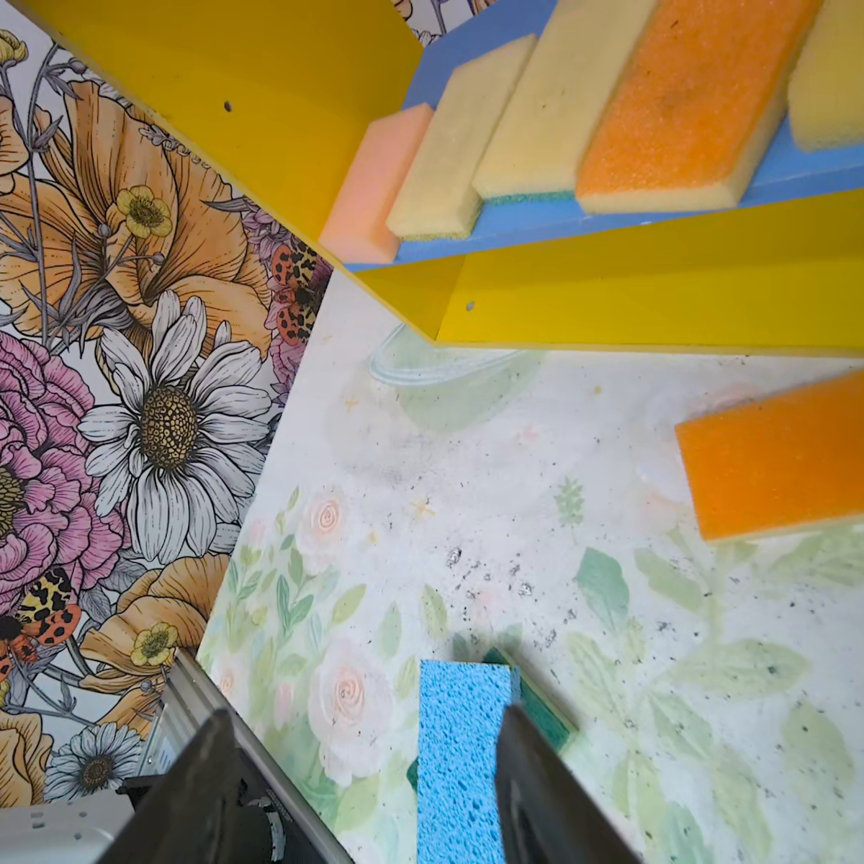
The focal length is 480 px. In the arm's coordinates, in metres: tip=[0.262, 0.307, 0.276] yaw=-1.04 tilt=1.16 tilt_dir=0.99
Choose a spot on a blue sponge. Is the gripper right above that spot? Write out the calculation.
Blue sponge: at (466, 691)
Where the gripper would land: (710, 733)
Error right in the picture ≈ -0.131 m
Error up in the picture ≈ 0.026 m
Picture right, in the arm's axes = (cos(yaw), sin(yaw)) = (cos(-1.04), sin(-1.04)) = (0.506, -0.862)
Picture up, in the arm's axes = (-sin(yaw), cos(yaw)) = (0.862, 0.506)
Move = error right * picture right + error up * picture up = -0.131 * (0.506, -0.862) + 0.026 * (0.862, 0.506) = (-0.044, 0.126) m
Goal = tip + move = (0.262, 0.307) + (-0.044, 0.126) = (0.218, 0.433) m
Length of the move = sqrt((-0.044)^2 + 0.126^2) = 0.133 m
Lined up (within 0.02 m)? 0.133 >= 0.02, so no
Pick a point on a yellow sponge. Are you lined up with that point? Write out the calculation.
Yellow sponge: at (438, 205)
Where the gripper would land: (710, 733)
Error right in the picture ≈ -0.030 m
Error up in the picture ≈ 0.279 m
Picture right, in the arm's axes = (cos(yaw), sin(yaw)) = (cos(-1.04), sin(-1.04)) = (0.506, -0.862)
Picture up, in the arm's axes = (-sin(yaw), cos(yaw)) = (0.862, 0.506)
Move = error right * picture right + error up * picture up = -0.030 * (0.506, -0.862) + 0.279 * (0.862, 0.506) = (0.225, 0.167) m
Goal = tip + move = (0.262, 0.307) + (0.225, 0.167) = (0.487, 0.474) m
Length of the move = sqrt(0.225^2 + 0.167^2) = 0.280 m
Lined up (within 0.02 m)? 0.280 >= 0.02, so no
